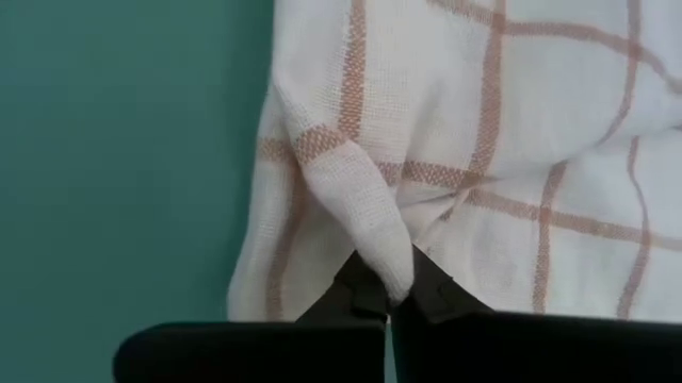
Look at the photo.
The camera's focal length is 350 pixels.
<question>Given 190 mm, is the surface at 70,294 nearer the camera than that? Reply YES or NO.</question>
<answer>YES</answer>
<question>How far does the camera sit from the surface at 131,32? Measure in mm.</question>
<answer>Around 120 mm</answer>
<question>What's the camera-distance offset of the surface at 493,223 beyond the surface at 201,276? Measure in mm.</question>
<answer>Around 39 mm</answer>
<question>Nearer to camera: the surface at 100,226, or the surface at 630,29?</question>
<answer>The surface at 100,226</answer>
